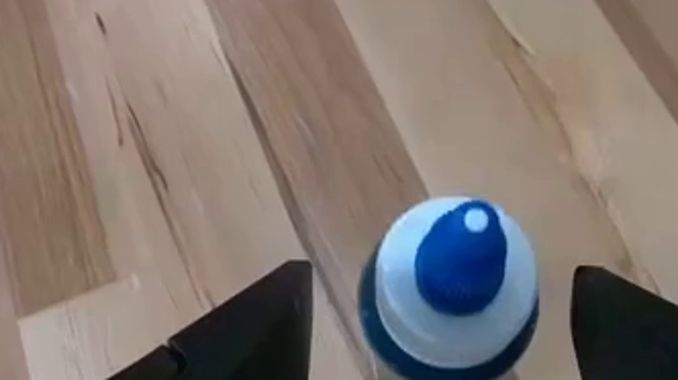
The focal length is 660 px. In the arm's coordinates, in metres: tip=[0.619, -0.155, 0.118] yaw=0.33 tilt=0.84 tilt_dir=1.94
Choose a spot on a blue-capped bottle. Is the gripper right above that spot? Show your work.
Blue-capped bottle: at (450, 307)
Where the gripper would land: (456, 299)
Gap right in the image ≈ -0.001 m
Gap up in the image ≈ -0.004 m
Image right, in the arm's axes = (cos(yaw), sin(yaw)) = (cos(0.33), sin(0.33)) = (0.946, 0.324)
Image up, in the arm's axes = (-sin(yaw), cos(yaw)) = (-0.324, 0.946)
Move = gap right · image right + gap up · image up = -0.001 · (0.946, 0.324) + (-0.004) · (-0.324, 0.946) = (0.000, -0.004) m
Target = tip + move = (0.619, -0.155) + (0.000, -0.004) = (0.619, -0.159) m
Distance to move = √(0.000² + (-0.004)²) = 0.004 m
Lined up (within 0.02 m)? 0.004 < 0.02, so yes
